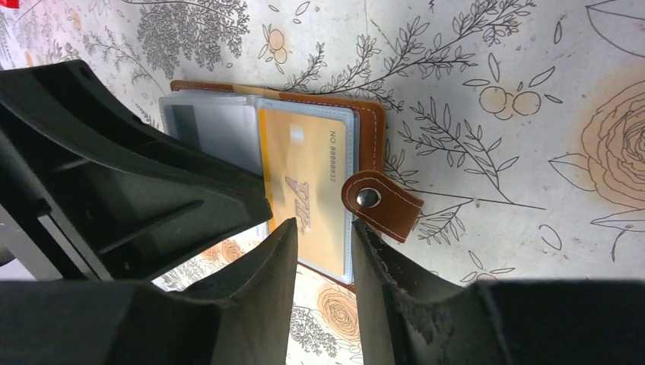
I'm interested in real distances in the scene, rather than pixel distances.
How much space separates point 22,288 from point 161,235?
0.140 metres

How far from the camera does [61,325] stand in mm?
30

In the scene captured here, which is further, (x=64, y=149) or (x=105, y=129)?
(x=105, y=129)

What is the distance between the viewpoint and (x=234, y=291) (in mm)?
69

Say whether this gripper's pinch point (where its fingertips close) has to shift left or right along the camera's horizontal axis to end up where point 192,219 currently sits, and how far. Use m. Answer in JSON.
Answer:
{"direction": "left", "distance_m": 0.066}

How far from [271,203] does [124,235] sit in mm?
75

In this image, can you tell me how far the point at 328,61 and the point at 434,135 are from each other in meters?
0.059

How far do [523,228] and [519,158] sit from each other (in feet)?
0.091

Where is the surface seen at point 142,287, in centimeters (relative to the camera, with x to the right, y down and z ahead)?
(-1.8, 1.0, 3.3)

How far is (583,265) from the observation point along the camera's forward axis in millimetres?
116

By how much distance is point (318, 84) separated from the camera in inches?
6.19

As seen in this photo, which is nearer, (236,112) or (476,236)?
(476,236)

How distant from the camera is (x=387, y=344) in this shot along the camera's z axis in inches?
2.42

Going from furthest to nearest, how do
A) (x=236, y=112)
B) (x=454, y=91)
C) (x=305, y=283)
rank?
(x=305, y=283), (x=236, y=112), (x=454, y=91)

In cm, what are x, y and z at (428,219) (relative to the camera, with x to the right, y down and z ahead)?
(4.6, 1.5, 14.7)

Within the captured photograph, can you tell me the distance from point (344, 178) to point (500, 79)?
74 millimetres

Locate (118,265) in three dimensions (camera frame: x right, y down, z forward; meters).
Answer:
(-0.099, 0.038, 0.156)

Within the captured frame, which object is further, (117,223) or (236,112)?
(236,112)

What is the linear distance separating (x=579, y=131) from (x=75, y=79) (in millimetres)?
208

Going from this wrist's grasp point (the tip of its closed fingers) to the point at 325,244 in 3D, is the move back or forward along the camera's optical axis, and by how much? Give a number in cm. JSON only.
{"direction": "forward", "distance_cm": 2.8}

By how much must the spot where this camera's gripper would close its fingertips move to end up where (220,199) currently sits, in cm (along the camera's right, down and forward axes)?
(-5.2, -1.2, 1.4)

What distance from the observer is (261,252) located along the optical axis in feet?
0.330

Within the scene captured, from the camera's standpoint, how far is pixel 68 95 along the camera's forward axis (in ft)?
0.503

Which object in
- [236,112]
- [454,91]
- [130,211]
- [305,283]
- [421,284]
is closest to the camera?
[421,284]

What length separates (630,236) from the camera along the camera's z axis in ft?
0.345

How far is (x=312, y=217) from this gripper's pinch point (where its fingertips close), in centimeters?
2.7

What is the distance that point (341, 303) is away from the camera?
205 millimetres
